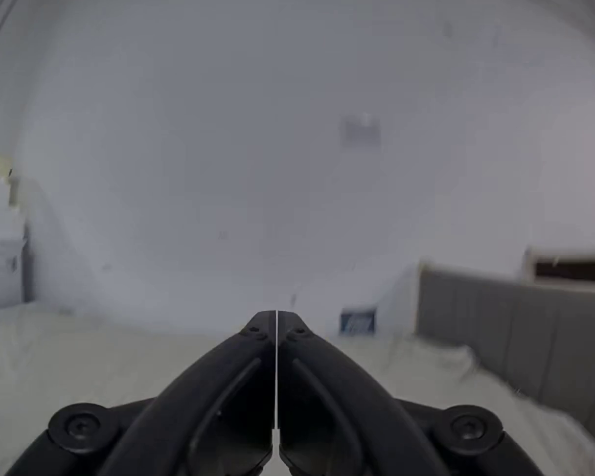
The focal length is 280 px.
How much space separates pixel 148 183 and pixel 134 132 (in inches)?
12.35

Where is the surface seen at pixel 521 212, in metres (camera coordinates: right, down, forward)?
(1.396, -0.094, 1.373)

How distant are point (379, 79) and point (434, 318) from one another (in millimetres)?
1223

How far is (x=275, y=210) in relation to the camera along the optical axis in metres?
1.28

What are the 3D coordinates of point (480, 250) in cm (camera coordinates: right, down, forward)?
(101.6, 10.4, 135.0)

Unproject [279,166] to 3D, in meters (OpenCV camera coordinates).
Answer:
(-0.084, -0.339, 1.287)

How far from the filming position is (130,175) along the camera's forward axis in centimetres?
124.3

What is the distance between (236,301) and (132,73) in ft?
4.65

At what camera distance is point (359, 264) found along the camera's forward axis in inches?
51.43

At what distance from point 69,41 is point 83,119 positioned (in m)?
0.81

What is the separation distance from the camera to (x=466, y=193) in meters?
1.35

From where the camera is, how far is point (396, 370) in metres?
0.83

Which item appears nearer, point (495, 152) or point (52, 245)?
point (52, 245)

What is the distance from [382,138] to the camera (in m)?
1.32

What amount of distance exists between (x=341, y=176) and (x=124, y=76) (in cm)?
140.1

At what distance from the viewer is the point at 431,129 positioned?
133.4cm

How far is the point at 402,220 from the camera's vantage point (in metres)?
1.32

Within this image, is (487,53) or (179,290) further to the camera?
(487,53)

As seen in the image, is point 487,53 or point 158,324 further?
point 487,53

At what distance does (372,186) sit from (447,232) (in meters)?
0.48

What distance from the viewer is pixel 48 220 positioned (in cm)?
121.0
